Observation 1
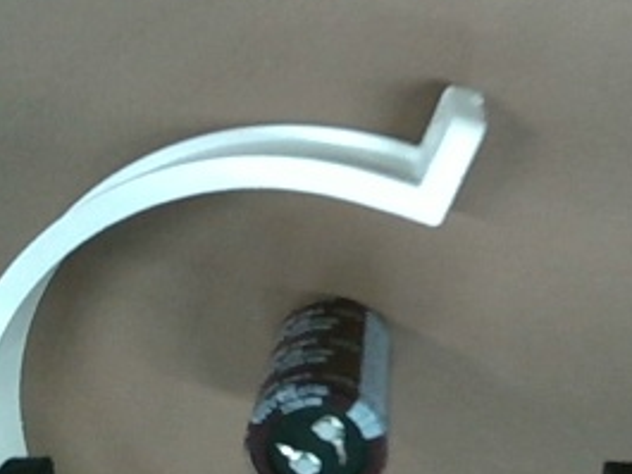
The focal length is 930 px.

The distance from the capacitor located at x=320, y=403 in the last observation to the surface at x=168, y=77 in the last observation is 8.3 centimetres.
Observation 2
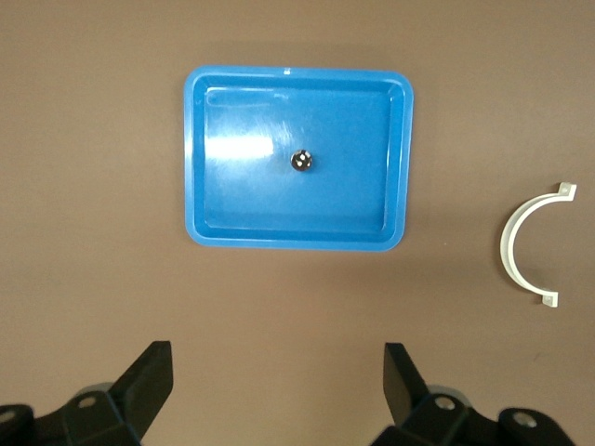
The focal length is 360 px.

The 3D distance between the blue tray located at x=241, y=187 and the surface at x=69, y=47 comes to 32.7 centimetres.
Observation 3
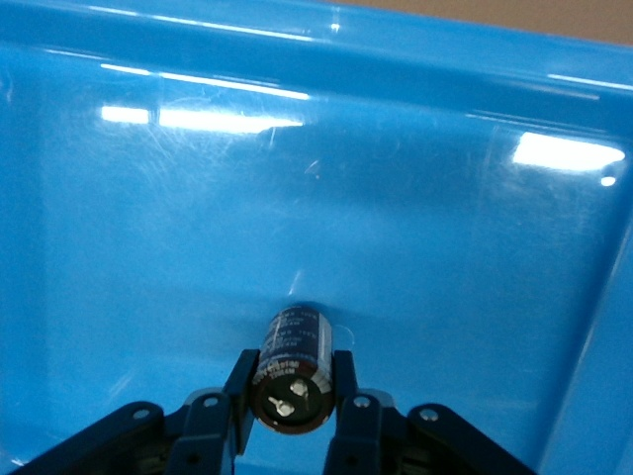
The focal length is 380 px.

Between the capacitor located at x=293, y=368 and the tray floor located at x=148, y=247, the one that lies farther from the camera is the tray floor.
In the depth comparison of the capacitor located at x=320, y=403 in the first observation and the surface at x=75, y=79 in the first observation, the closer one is the capacitor located at x=320, y=403 in the first observation.
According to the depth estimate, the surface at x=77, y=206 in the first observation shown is 21.1 centimetres from the camera.
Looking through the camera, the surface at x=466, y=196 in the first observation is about 21.7 centimetres away.
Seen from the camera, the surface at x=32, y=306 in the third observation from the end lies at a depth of 22.8 centimetres.
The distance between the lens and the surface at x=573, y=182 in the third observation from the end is 21.3 centimetres.
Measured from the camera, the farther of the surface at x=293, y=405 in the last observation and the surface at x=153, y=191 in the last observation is the surface at x=153, y=191 in the last observation.
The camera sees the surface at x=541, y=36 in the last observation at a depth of 12.7 centimetres.
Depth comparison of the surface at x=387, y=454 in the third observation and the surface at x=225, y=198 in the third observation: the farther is the surface at x=225, y=198 in the third observation.
